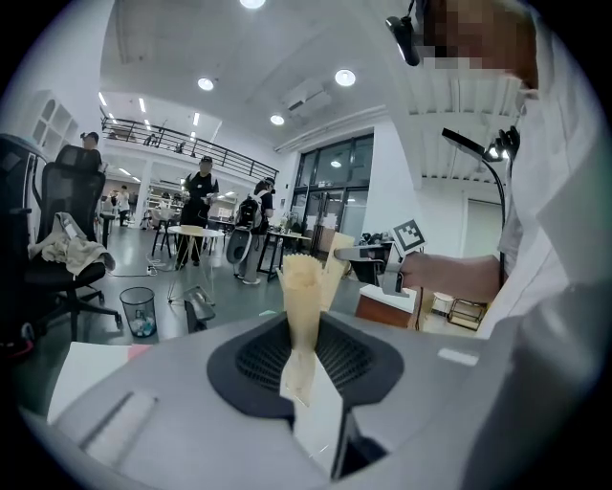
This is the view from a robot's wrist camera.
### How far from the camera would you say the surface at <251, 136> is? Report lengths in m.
5.551 m.

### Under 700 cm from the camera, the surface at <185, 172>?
Yes.

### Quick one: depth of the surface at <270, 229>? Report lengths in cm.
210.9 cm.

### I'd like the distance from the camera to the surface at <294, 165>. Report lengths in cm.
601.5 cm.

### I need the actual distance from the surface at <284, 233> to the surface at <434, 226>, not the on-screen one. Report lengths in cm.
318.4 cm.

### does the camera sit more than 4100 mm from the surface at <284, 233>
No.

